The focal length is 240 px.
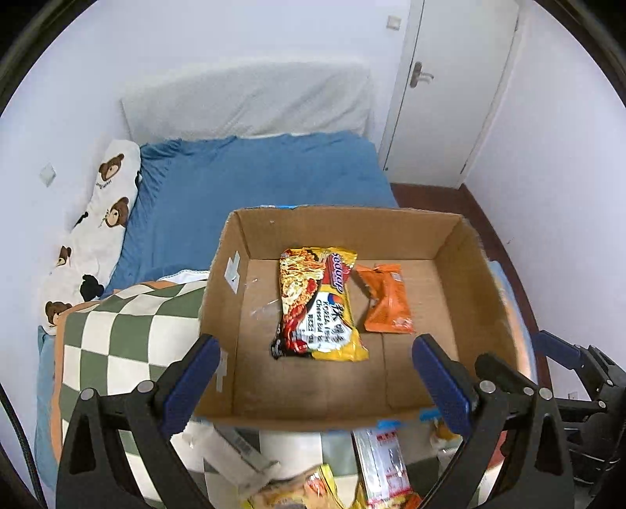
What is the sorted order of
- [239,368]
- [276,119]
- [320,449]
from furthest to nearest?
1. [276,119]
2. [239,368]
3. [320,449]

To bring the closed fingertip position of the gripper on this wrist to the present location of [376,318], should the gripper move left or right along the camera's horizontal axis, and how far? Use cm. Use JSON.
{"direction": "right", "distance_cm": 7.9}

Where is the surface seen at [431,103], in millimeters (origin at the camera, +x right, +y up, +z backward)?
(777, 1093, -1203)

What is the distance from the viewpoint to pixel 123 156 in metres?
0.850

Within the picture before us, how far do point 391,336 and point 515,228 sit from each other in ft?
5.715

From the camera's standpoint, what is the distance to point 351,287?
348 millimetres

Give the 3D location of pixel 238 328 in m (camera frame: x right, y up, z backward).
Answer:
(-0.104, -0.085, -0.305)

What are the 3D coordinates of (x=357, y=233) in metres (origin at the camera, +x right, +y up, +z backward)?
(0.058, 0.045, -0.332)

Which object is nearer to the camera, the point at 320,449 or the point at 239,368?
the point at 320,449

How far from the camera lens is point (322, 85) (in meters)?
1.067

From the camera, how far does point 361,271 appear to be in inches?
13.43

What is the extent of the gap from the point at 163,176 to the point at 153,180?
60 mm

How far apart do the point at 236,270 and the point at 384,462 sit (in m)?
0.322

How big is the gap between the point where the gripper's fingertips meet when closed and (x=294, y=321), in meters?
0.161

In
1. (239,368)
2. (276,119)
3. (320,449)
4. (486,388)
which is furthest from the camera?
(276,119)

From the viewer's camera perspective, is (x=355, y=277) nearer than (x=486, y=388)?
No

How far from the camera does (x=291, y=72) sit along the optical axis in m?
0.984

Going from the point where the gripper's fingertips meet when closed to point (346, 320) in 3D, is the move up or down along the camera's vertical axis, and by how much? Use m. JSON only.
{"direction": "down", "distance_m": 0.035}

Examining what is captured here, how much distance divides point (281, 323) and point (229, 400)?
121 millimetres

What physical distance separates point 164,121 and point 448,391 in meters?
1.660

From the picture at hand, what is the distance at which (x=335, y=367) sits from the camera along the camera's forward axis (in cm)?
28.8

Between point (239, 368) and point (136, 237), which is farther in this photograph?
point (136, 237)

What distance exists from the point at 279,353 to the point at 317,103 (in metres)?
1.356

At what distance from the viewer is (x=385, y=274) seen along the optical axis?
0.332 meters

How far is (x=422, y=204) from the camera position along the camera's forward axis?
169.2cm

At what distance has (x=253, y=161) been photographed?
1.089 m

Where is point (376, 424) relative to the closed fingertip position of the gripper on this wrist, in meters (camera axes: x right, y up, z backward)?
(0.049, -0.093, -0.027)
